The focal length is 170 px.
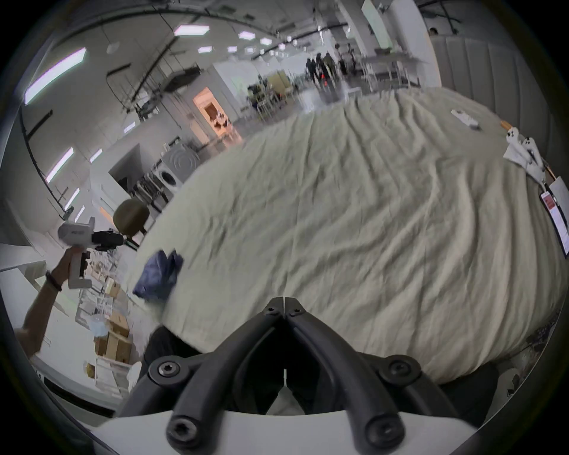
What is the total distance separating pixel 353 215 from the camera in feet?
0.888

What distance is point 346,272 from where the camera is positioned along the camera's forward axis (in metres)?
0.219

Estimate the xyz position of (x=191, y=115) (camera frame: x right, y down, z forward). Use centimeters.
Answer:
(-425.7, -507.0, 576.0)

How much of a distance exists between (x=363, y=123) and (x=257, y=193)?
43.4 cm

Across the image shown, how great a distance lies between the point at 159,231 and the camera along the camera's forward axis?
771 millimetres

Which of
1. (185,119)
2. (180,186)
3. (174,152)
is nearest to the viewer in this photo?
(174,152)

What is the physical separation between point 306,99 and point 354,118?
15.475ft

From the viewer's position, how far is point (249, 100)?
200.71 inches

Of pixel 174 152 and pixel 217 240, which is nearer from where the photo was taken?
pixel 217 240

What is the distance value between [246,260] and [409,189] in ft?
1.105

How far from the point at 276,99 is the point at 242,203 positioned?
651.3 centimetres

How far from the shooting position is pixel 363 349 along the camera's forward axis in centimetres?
14.8

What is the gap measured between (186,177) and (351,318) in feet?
9.808

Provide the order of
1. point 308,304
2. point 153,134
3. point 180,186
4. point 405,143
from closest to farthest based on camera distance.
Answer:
point 308,304
point 405,143
point 180,186
point 153,134

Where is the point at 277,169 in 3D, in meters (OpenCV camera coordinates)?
(-0.022, -0.179, 0.499)

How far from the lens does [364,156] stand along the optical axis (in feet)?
1.159

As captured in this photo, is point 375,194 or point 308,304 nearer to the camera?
point 308,304

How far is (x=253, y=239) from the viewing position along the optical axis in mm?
349

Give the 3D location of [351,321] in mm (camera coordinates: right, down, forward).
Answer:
(83, 116, 176)

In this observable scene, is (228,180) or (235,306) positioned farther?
(228,180)

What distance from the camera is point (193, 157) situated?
99.14 inches

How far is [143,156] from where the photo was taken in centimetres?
509.3

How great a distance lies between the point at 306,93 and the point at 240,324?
654.2 cm
